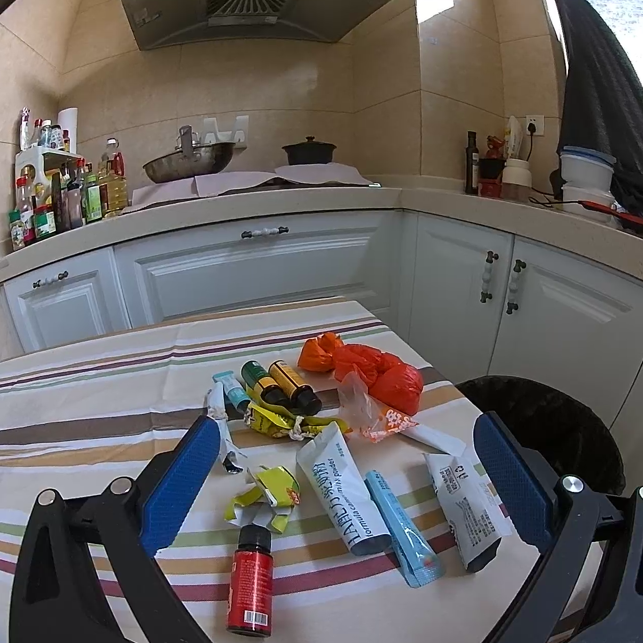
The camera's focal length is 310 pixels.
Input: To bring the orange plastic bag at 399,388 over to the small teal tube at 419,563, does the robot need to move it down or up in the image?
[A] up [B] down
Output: [B] down
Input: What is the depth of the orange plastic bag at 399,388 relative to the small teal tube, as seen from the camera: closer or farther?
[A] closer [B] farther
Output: [B] farther
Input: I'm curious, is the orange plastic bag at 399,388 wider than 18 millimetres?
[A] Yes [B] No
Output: [A] Yes
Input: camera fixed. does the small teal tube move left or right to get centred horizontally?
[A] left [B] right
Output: [A] left
